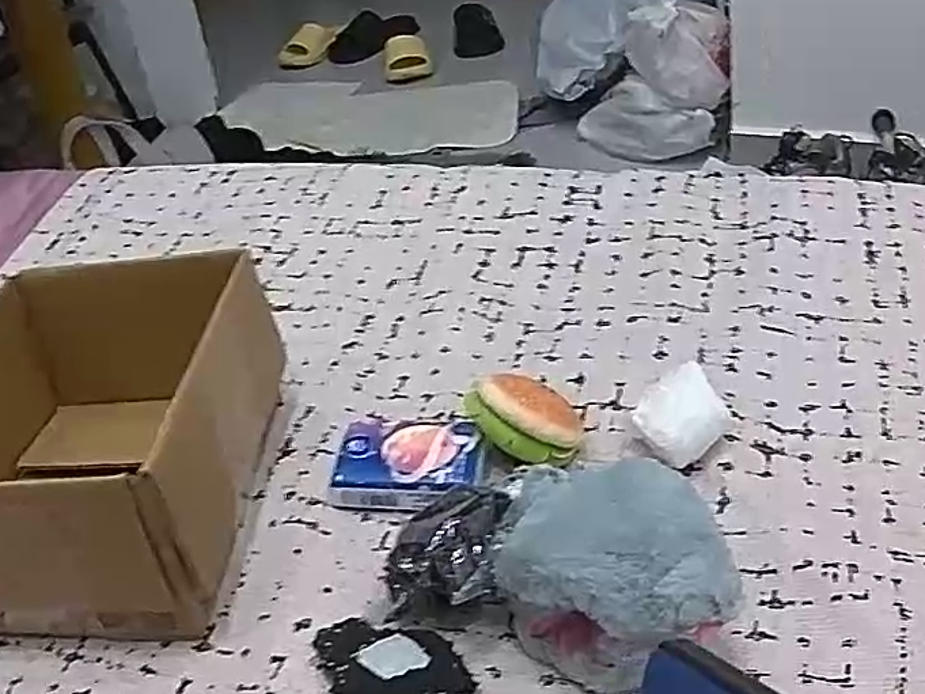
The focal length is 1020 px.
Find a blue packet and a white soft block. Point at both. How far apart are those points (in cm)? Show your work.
Blue packet: pixel (405, 463), depth ≈ 49.1 cm
White soft block: pixel (677, 416), depth ≈ 46.7 cm
Offset across the image ≈ 13.2 cm
Depth offset = 49.1 - 46.7 = 2.4 cm
Distance = sqrt(offset across the image^2 + depth offset^2) = sqrt(13.2^2 + 2.4^2) = 13.4 cm
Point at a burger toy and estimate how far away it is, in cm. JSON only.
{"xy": [520, 416], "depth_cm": 48.3}
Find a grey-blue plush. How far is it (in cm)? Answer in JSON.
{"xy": [615, 572], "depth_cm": 35.1}
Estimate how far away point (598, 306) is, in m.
0.602
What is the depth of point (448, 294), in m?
0.640
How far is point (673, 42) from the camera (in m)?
1.535
